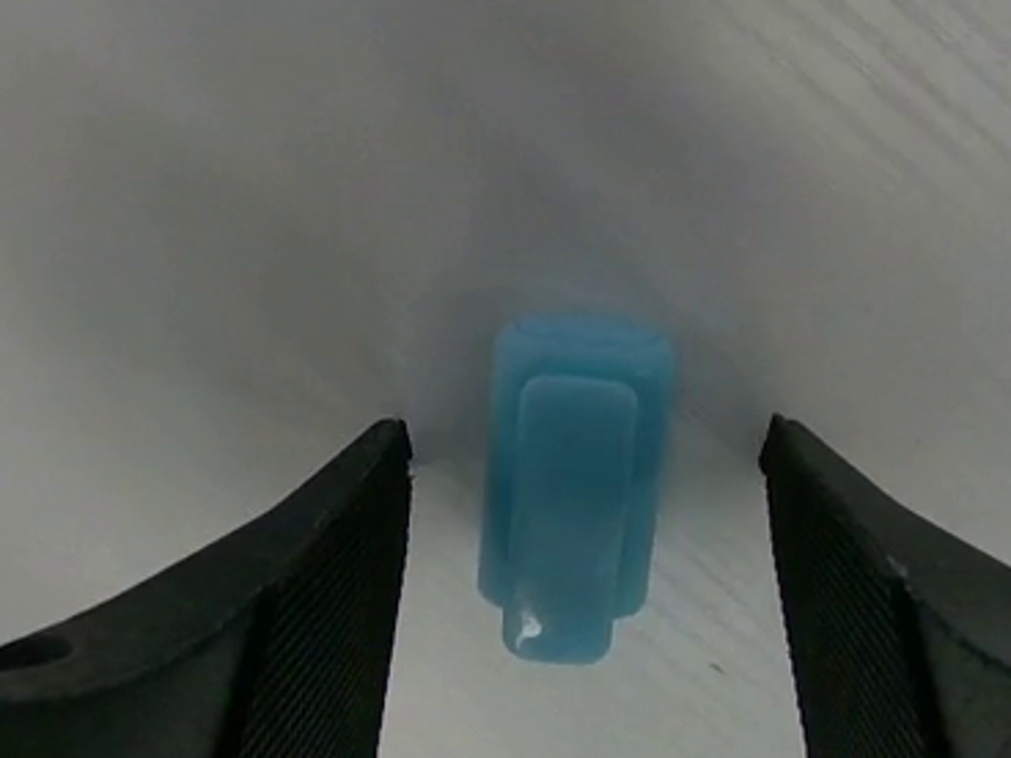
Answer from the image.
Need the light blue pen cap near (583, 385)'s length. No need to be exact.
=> 46 millimeters
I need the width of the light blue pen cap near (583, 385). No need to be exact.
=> 22 millimeters
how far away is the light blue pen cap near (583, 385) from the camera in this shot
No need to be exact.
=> 133 millimeters
